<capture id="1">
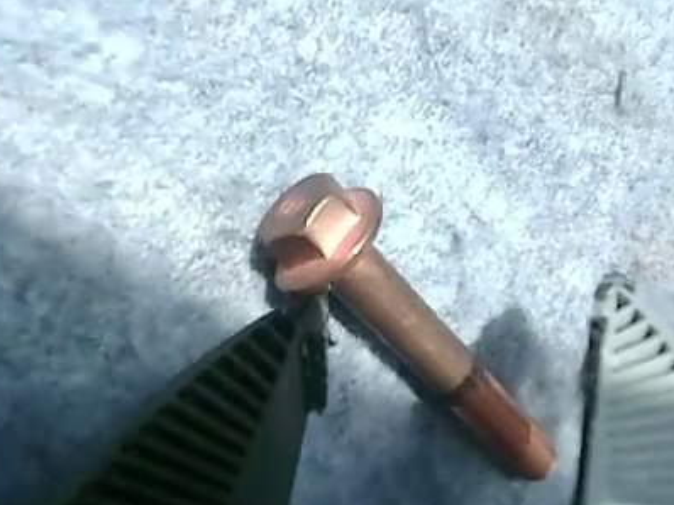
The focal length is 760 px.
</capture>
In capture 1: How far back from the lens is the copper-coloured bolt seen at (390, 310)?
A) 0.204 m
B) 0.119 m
B
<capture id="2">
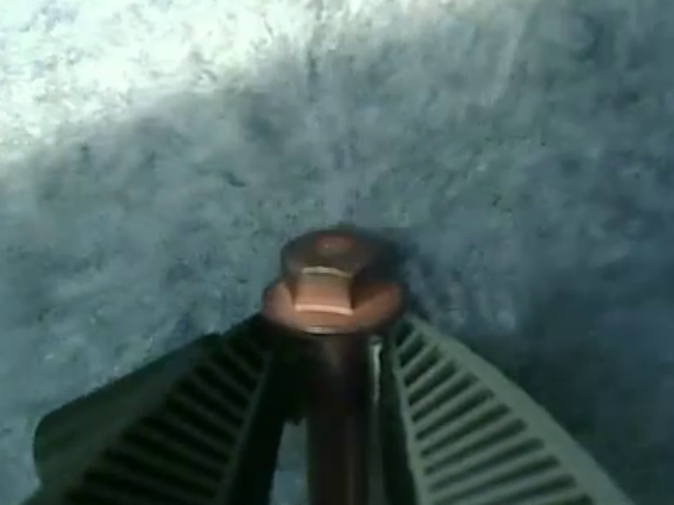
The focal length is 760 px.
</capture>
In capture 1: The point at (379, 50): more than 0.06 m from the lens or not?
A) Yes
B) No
A
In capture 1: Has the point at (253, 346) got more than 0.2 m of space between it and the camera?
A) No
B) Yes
A
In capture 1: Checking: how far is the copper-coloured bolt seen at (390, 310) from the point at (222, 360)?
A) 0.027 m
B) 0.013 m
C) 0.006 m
A
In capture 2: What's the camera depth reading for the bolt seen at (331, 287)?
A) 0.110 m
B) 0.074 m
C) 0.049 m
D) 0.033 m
A
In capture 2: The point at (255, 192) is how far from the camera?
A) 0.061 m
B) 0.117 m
B
